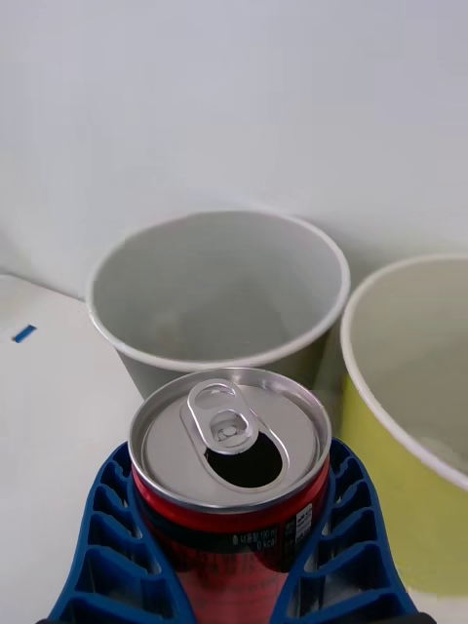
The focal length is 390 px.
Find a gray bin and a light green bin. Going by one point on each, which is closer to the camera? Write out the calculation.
Gray bin: at (136, 365), depth ≈ 26.1 cm
Light green bin: at (391, 458), depth ≈ 21.5 cm
Comparison: 21.5 < 26.1
Closer to the camera: light green bin
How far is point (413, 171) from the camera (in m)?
0.288
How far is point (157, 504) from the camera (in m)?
0.095
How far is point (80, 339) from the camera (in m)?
0.582
